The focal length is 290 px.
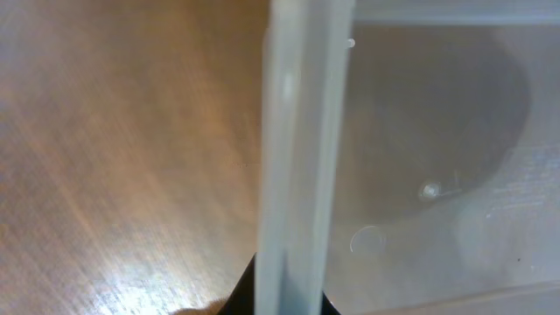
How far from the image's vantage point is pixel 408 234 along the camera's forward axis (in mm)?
187

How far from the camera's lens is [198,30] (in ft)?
0.487

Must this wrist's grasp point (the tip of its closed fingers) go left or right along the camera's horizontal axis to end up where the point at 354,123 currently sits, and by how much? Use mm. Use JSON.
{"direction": "right", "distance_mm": 43}

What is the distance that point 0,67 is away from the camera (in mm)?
137

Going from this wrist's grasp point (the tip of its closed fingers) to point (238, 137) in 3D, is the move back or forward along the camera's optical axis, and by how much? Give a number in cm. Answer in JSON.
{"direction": "forward", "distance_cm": 7.2}

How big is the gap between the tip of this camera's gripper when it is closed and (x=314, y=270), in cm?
10.3

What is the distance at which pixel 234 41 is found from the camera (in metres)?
0.153

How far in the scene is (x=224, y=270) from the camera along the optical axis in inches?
7.43

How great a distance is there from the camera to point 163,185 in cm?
16.6

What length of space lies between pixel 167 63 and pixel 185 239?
0.105 meters

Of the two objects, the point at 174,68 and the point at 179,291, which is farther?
the point at 179,291

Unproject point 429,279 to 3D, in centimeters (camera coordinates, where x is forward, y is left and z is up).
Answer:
(19.8, -10.3, -8.5)

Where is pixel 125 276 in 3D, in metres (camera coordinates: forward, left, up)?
(0.176, 0.098, -0.074)

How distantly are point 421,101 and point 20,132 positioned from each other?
0.218m

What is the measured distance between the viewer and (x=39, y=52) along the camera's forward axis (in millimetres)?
138

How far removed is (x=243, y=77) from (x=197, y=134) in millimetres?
42

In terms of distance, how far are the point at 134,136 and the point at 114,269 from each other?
86mm

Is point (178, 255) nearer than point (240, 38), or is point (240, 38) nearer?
point (240, 38)

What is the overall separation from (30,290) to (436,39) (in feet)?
0.910

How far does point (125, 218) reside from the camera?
6.58 inches

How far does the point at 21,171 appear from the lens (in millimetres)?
150

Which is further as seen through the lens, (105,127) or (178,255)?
(178,255)

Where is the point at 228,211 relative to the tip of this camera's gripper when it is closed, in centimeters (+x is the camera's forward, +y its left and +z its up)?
(8.3, 3.2, 0.1)

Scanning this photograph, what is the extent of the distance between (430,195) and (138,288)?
19.6cm

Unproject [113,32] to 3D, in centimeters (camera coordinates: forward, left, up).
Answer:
(14.2, 8.5, 6.3)
